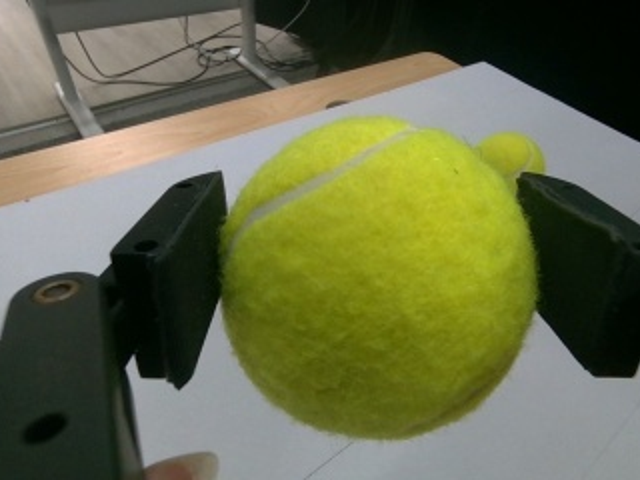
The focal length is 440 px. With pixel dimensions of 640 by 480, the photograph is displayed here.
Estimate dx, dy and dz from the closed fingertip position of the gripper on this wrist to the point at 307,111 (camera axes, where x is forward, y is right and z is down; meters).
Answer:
(0.432, -0.026, -0.155)

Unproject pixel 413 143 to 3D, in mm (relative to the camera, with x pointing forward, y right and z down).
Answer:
(83, 18, -19)

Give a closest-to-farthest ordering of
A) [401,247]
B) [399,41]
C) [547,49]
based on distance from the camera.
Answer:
[401,247], [547,49], [399,41]

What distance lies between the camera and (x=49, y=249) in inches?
12.93

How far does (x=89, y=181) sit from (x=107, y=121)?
4.775 ft

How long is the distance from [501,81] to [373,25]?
1214mm

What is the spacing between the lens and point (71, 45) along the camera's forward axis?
7.004 feet

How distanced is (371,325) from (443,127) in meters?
0.463

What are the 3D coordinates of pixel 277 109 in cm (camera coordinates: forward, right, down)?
(53.7, -5.2, -16.1)

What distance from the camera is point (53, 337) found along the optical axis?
63 mm

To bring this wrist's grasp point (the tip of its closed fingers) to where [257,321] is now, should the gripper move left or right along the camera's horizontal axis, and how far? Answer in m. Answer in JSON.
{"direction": "left", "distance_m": 0.022}

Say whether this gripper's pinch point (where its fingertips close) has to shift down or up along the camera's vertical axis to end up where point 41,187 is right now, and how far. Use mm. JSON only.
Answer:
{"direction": "up", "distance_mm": 44}

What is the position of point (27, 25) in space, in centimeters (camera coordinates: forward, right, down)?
(227.5, -149.0, -109.7)

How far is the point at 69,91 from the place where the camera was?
65.90 inches

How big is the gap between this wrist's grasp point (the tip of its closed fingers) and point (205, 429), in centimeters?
18.9

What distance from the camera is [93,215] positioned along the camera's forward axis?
0.356 m

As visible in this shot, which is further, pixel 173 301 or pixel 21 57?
pixel 21 57

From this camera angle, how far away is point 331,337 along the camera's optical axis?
0.251 feet

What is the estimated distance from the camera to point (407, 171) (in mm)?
78

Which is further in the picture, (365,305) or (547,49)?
(547,49)

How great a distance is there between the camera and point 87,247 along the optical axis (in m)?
0.332

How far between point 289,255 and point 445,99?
527 millimetres

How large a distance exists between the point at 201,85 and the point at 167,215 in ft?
6.740

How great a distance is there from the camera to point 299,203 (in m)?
0.081

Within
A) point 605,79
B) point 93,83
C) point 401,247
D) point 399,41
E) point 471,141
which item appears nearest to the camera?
point 401,247

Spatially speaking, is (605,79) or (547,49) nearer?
(605,79)

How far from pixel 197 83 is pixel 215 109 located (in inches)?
62.84
